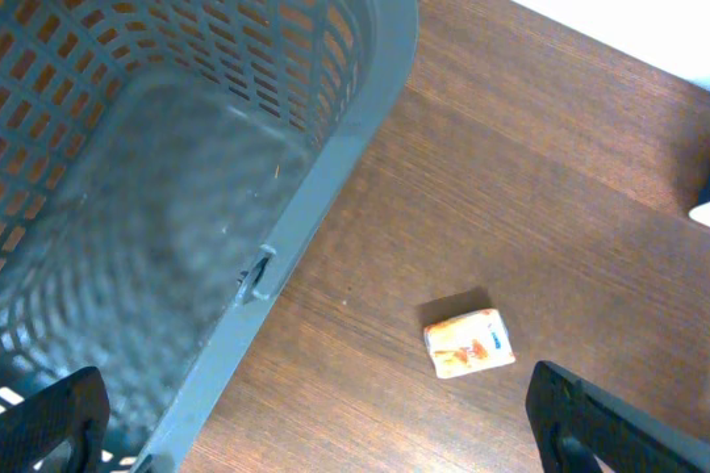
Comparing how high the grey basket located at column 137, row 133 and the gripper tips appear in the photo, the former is higher.
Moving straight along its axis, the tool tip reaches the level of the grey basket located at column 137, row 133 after 38.3 cm.
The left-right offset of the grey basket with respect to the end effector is 19.6 cm left.
